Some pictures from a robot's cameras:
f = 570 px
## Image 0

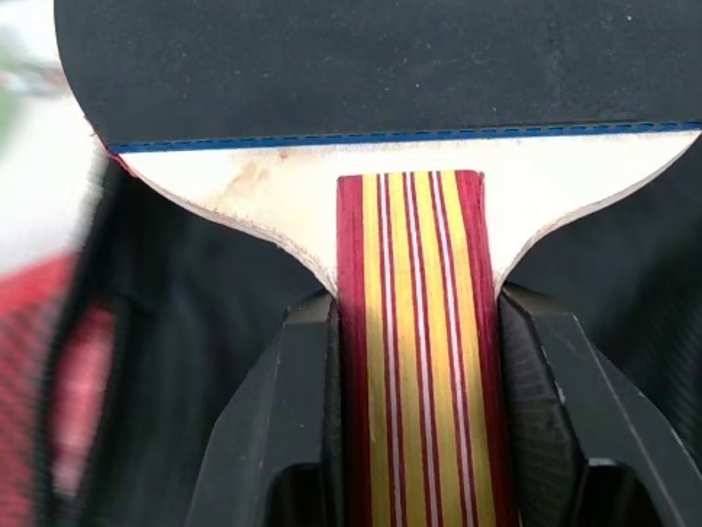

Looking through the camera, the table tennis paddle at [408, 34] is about 0.110 m away.
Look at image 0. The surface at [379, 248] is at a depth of 0.092 m.
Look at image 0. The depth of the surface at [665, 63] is 0.107 m.
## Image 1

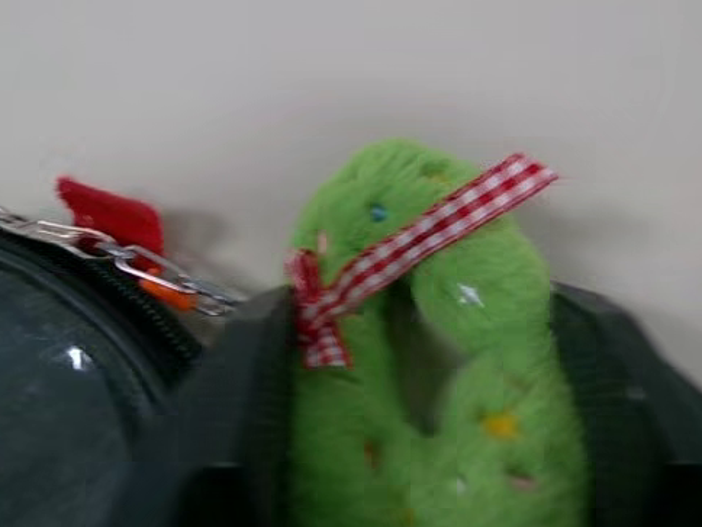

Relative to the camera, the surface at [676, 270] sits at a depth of 0.104 m.
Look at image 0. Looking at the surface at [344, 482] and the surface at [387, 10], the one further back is the surface at [387, 10].
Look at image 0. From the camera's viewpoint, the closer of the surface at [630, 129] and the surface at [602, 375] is the surface at [602, 375].
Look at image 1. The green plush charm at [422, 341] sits 0.100 m from the camera.
